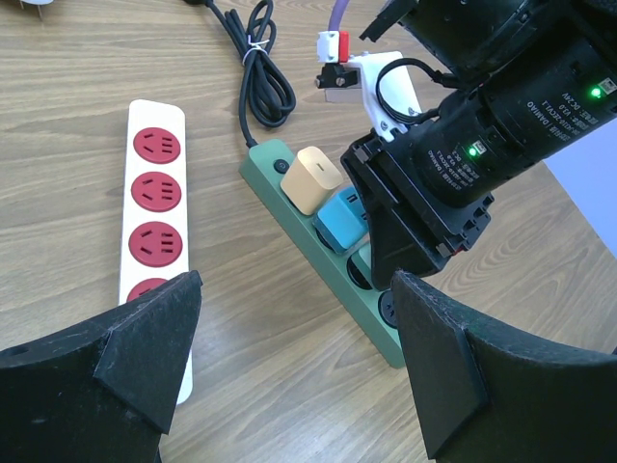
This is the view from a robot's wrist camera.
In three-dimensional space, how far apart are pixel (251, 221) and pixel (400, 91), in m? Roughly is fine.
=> 0.17 meters
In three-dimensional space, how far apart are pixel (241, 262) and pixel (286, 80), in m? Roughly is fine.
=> 0.23 meters
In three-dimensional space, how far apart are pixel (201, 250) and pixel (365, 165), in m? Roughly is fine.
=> 0.16 meters
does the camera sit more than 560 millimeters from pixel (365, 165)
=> no
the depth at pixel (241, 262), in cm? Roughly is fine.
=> 33 centimeters
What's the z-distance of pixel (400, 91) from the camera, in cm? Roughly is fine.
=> 25 centimeters
